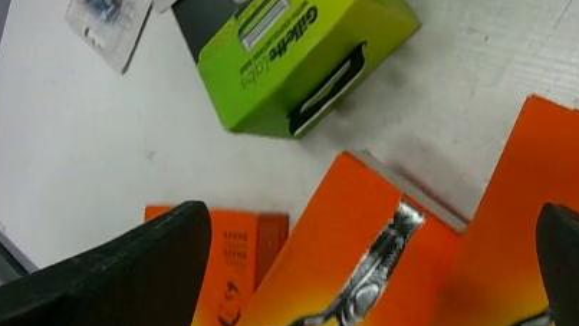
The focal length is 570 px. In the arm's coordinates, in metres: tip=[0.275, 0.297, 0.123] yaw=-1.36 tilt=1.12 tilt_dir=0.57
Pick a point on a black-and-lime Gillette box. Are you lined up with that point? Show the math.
Black-and-lime Gillette box: at (298, 15)
Spot straight below the gripper: (469, 208)
Error right in the picture ≈ -0.085 m
Error up in the picture ≈ 0.089 m
Picture right, in the arm's axes = (cos(yaw), sin(yaw)) = (cos(-1.36), sin(-1.36)) = (0.209, -0.978)
Picture up, in the arm's axes = (-sin(yaw), cos(yaw)) = (0.978, 0.209)
Move = error right · picture right + error up · picture up = -0.085 · (0.209, -0.978) + 0.089 · (0.978, 0.209) = (0.069, 0.102) m
New position = tip + move = (0.275, 0.297) + (0.069, 0.102) = (0.344, 0.399) m
Distance to move = √(0.069² + 0.102²) = 0.123 m
Lined up (within 0.02 m)? 0.123 ≥ 0.02, so no
